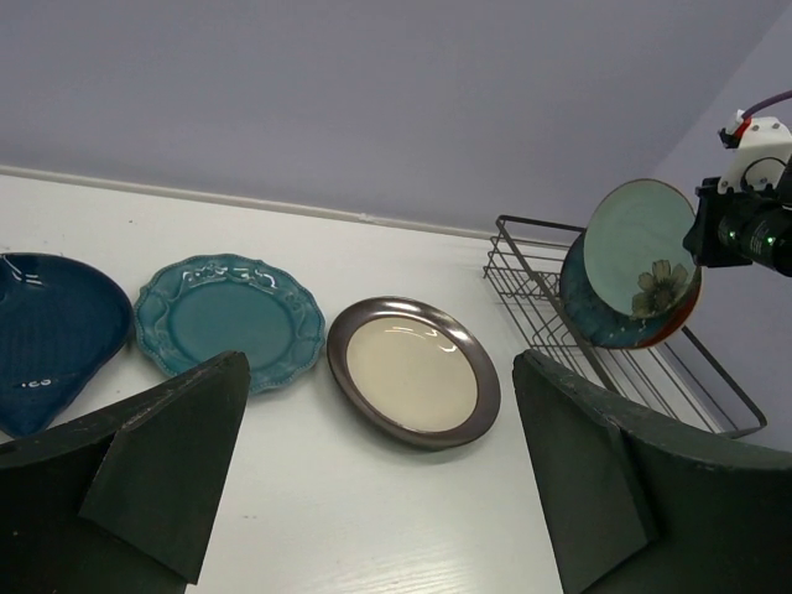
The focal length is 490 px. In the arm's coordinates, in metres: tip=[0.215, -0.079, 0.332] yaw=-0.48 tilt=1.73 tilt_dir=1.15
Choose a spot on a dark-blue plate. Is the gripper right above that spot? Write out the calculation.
Dark-blue plate: pixel (64, 314)
Spot straight below the gripper: below the image
Offset right in the image ≈ -0.224 m
Offset up in the image ≈ 0.240 m
Image right, in the arm's axes = (cos(yaw), sin(yaw)) = (cos(-0.48), sin(-0.48)) = (0.887, -0.462)
Image up, in the arm's axes = (-sin(yaw), cos(yaw)) = (0.462, 0.887)
Move = offset right × image right + offset up × image up = -0.224 × (0.887, -0.462) + 0.240 × (0.462, 0.887) = (-0.088, 0.316) m
Target = tip + move = (0.215, -0.079) + (-0.088, 0.316) = (0.127, 0.237) m
Length of the move = √((-0.088)² + 0.316²) = 0.328 m
Lined up (within 0.02 m)? 0.328 ≥ 0.02, so no
